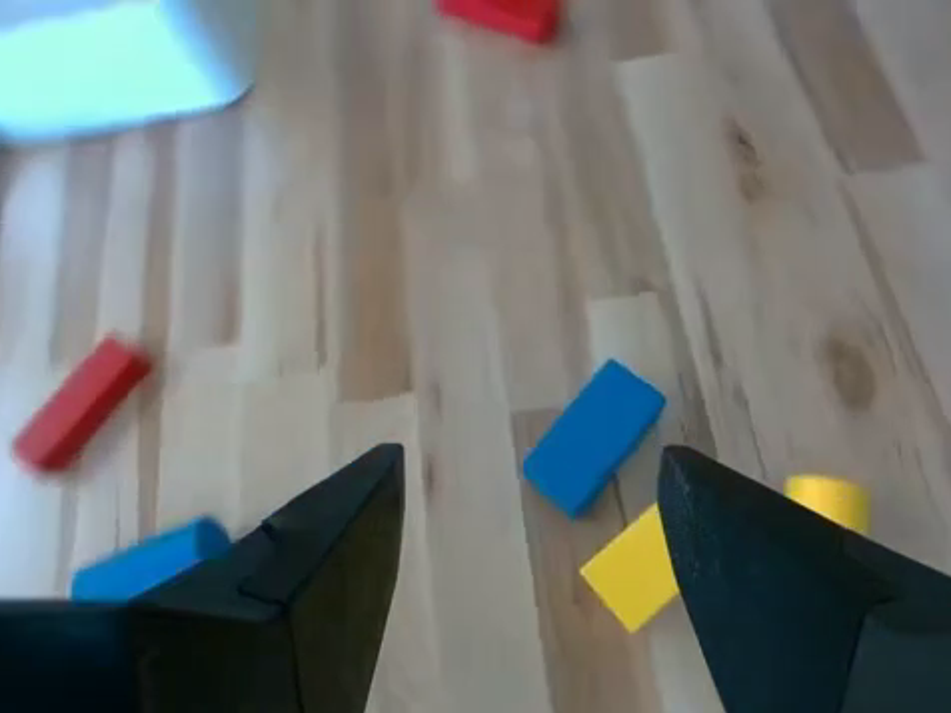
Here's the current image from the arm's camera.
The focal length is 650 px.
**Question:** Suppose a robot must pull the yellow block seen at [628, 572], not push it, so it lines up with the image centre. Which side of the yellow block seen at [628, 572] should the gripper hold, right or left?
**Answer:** left

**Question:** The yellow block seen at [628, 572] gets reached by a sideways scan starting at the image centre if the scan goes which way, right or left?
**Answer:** right

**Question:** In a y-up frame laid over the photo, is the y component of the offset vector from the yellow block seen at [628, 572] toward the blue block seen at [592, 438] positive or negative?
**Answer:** positive

